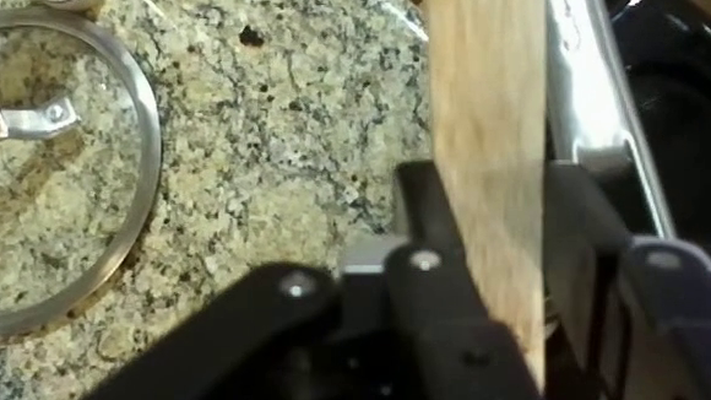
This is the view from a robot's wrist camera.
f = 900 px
- Check which of the spot at (261, 15) and the spot at (424, 209) is farther from the camera.
- The spot at (261, 15).
- Check which of the spot at (389, 325) and the spot at (304, 84) is farther from the camera.
- The spot at (304, 84).
- What's the camera's distance to the spot at (196, 304)?
- 44.5 cm.
- From this vantage point, how far off is the spot at (0, 388)?
- 45.3 cm.
- Please tell me the depth of the spot at (273, 118) as seen from the camera.
- 45.9 cm.
